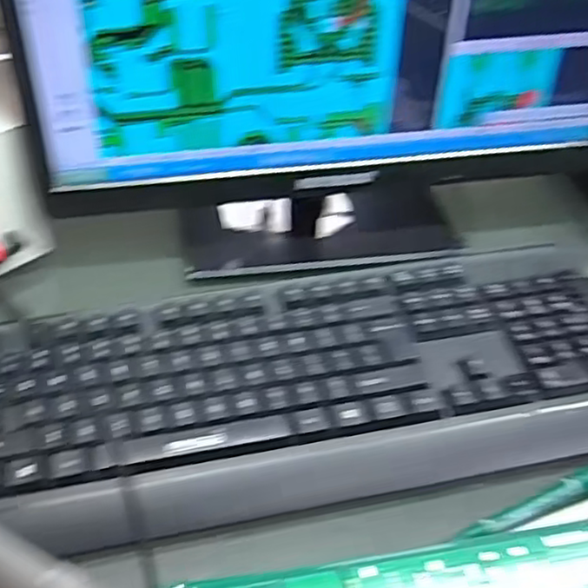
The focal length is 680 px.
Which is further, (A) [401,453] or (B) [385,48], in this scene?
(B) [385,48]

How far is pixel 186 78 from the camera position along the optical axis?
454 mm

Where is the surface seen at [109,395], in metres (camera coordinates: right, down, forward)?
(-0.111, 0.061, 0.394)

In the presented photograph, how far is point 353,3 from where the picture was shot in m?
0.451

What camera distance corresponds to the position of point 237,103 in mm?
472

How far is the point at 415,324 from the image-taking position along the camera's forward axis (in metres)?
0.462

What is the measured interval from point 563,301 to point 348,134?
19.1cm

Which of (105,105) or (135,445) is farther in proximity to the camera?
(105,105)

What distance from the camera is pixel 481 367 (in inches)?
17.61

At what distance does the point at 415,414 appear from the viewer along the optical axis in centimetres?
41.5

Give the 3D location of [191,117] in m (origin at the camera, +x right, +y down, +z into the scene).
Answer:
(-0.072, -0.122, 0.470)

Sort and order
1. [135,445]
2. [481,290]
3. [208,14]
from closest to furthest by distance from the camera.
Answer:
[135,445] < [208,14] < [481,290]

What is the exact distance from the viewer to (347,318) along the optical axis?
18.03 inches

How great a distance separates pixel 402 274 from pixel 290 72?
6.28 inches

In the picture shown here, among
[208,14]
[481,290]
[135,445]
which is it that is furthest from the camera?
[481,290]

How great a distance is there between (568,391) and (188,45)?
1.071ft

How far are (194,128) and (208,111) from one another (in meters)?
0.015

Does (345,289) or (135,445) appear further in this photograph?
(345,289)

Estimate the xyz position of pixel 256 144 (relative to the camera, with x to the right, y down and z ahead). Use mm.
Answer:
(-28, -108, 495)

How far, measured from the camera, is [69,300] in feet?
1.707

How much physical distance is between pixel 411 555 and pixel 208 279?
0.279m

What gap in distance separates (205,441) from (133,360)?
0.074m

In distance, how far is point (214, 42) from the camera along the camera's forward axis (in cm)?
44.5
